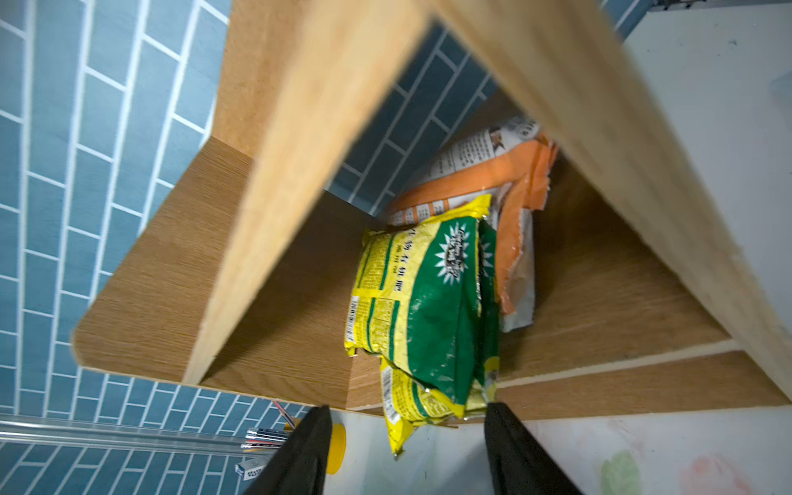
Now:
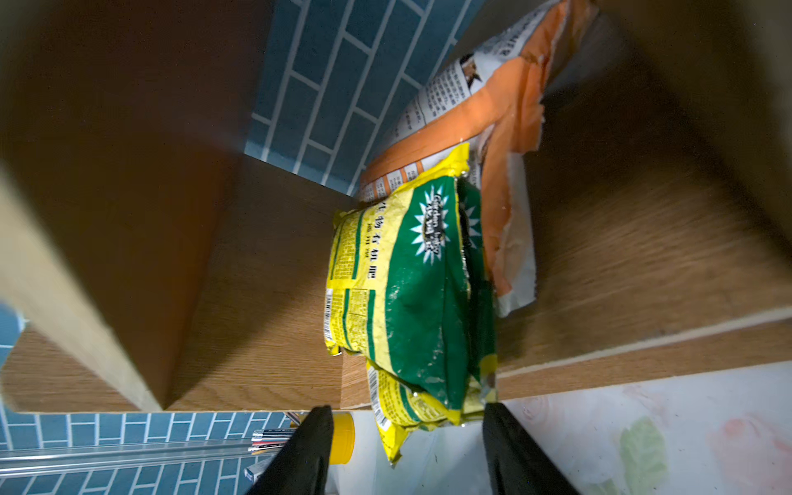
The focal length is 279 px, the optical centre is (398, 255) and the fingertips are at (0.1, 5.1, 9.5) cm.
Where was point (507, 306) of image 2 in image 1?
[510, 324]
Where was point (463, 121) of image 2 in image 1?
[486, 174]
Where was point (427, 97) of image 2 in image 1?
[459, 151]
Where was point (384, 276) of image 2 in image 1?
[409, 290]
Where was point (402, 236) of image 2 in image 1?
[427, 259]
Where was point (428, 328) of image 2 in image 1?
[443, 336]
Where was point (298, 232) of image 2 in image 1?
[325, 243]
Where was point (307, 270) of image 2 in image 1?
[329, 278]
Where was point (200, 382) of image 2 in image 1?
[229, 365]
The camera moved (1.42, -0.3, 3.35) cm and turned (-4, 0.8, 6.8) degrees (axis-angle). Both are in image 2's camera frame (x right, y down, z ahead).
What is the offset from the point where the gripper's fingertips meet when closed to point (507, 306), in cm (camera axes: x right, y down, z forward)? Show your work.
In image 1: (510, 324)
Lens distortion: small, but non-square pixels can throw off triangulation
Depth ≈ 10.7 cm
Right of the camera ≈ 4.2 cm
Down from the camera ≈ 1.8 cm
Offset = (right, down, depth) - fingertips = (4.2, 1.8, 10.7) - (0.1, 5.1, 9.5) = (4.1, -3.3, 1.2) cm
Between the fingers? no
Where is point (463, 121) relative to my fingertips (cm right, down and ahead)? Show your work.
In image 1: (486, 174)
Lens distortion: small, but non-square pixels can throw off triangulation
Depth ≈ 13.8 cm
Right of the camera ≈ 3.2 cm
Down from the camera ≈ -6.2 cm
Offset = (right, down, depth) - fingertips = (3.2, -6.2, 13.8) - (0.1, 5.1, 9.5) = (3.1, -11.3, 4.3) cm
Between the fingers? no
